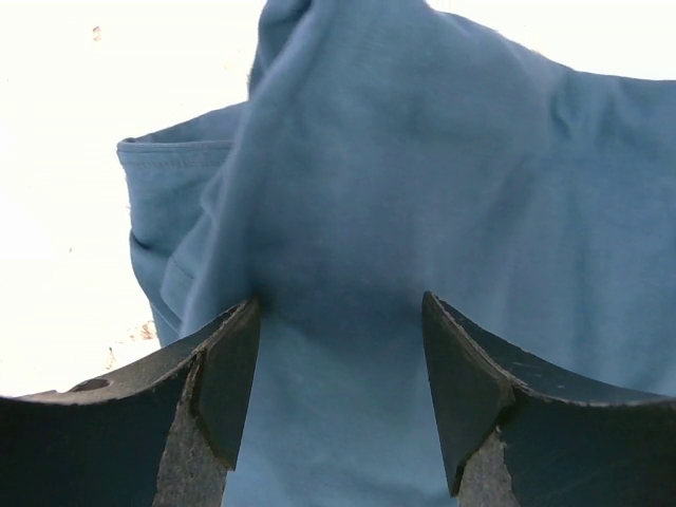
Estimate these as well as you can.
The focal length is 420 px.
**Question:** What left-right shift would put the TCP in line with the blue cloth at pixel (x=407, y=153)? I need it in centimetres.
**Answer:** Close to 2.4 centimetres right.

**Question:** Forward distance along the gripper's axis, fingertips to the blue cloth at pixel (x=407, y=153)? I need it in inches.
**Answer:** About 1.6 inches along the axis.

